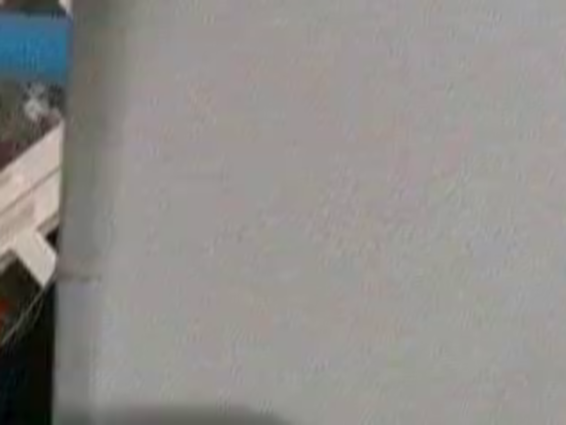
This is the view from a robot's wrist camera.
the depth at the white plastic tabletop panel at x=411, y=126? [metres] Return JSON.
{"value_m": 0.053}

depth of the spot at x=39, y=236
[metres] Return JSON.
{"value_m": 1.321}

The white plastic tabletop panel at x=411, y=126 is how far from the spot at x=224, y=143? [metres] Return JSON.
{"value_m": 0.014}

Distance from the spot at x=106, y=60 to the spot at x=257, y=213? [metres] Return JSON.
{"value_m": 0.016}

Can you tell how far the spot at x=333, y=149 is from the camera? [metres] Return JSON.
{"value_m": 0.053}

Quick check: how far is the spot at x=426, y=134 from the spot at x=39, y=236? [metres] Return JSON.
{"value_m": 1.355}

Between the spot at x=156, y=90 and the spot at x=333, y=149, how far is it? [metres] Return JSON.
{"value_m": 0.014}

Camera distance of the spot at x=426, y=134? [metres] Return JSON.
{"value_m": 0.053}

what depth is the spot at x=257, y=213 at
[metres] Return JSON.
{"value_m": 0.056}

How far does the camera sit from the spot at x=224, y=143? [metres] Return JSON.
{"value_m": 0.053}

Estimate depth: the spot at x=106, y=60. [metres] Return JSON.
{"value_m": 0.050}

